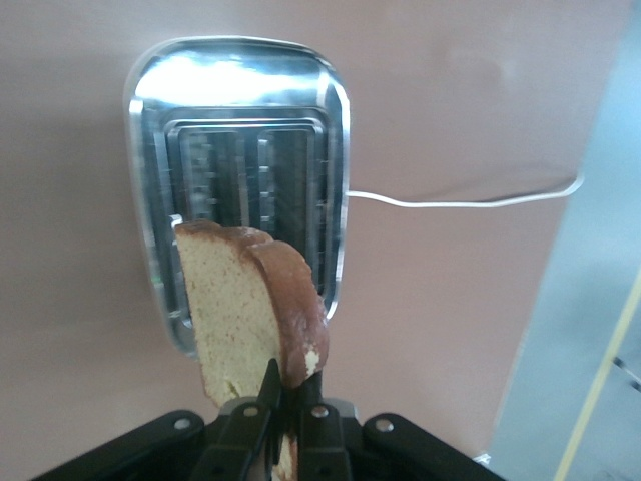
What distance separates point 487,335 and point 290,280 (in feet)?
2.34

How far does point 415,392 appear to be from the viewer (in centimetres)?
74.2

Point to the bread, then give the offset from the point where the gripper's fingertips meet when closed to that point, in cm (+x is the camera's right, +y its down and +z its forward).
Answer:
(250, 316), offset (-1.9, -2.9, -0.3)

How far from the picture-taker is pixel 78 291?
439mm

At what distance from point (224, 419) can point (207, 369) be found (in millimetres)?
99

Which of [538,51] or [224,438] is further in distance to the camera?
[538,51]

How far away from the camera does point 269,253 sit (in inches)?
6.13

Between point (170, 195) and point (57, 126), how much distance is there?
206 mm

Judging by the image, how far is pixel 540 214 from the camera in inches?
26.84

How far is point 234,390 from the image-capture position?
0.19m

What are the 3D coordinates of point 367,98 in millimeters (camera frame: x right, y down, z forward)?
(55, -179, 483)

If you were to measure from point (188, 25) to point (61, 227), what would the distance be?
249mm

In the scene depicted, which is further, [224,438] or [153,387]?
[153,387]

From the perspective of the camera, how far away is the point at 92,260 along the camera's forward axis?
1.419 feet

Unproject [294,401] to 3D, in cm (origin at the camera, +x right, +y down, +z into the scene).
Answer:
(-1.0, 5.5, 13.4)

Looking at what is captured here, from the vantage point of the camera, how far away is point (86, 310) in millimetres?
450

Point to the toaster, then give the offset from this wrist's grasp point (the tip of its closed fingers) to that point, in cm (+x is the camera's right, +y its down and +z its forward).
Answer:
[241, 99], offset (-4.3, -15.4, 9.3)

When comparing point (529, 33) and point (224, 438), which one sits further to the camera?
point (529, 33)

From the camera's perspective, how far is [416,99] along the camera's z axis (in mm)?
509
